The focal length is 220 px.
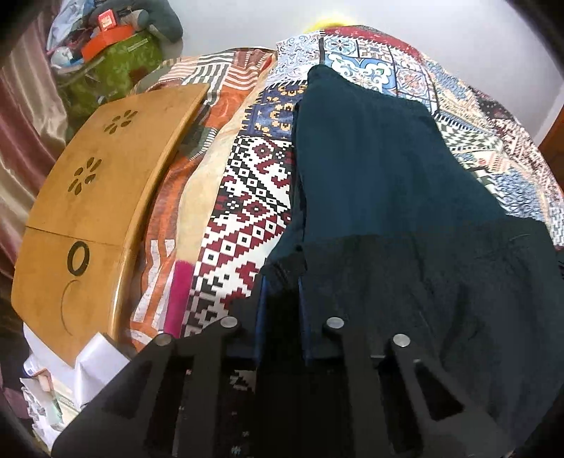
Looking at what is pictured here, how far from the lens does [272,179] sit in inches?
8.34

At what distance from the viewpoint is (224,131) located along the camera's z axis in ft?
0.855

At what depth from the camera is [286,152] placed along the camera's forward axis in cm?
23.1

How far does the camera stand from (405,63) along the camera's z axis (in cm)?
27.4

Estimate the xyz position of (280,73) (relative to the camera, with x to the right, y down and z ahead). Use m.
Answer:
(-0.002, -0.260, 0.299)

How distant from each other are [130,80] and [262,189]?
0.797m

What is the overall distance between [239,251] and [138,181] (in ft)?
0.614

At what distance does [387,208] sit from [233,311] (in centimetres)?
13.8

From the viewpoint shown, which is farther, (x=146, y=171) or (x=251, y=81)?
(x=251, y=81)

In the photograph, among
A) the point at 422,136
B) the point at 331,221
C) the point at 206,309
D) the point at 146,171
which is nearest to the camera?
the point at 206,309

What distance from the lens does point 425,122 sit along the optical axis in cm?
22.3

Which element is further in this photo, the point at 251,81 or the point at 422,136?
the point at 251,81

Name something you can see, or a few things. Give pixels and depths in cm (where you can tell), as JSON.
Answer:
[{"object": "orange box", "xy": [105, 39]}, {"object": "patchwork-print bedspread", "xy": [246, 197], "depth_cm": 18.7}, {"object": "green patterned bag", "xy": [120, 67]}]

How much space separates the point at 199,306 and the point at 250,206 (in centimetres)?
9.2

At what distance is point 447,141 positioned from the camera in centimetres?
24.1

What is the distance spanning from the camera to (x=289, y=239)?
0.149 metres

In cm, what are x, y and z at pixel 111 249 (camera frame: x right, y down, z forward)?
(-18.7, 2.4, 18.2)

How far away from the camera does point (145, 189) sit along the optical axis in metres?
0.221
